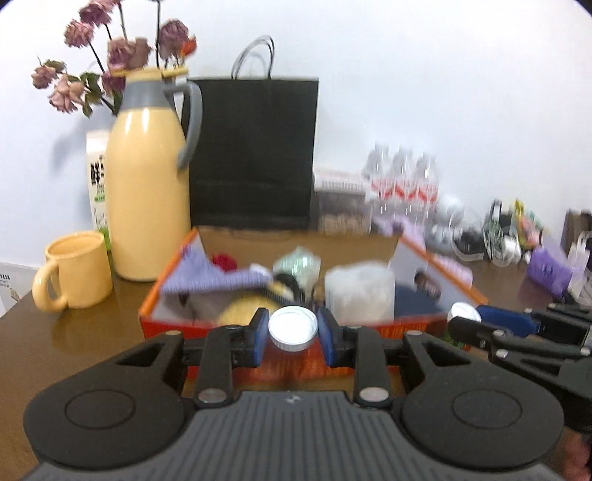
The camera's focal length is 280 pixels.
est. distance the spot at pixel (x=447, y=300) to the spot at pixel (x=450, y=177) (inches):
18.2
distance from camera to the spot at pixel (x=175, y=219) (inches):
14.7
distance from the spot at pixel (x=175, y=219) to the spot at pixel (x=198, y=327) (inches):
9.3
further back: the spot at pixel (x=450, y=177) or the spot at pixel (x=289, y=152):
spot at pixel (x=450, y=177)
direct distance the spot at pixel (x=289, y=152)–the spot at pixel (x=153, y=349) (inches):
17.3
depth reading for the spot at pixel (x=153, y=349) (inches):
3.2
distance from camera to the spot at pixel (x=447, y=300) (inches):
11.6
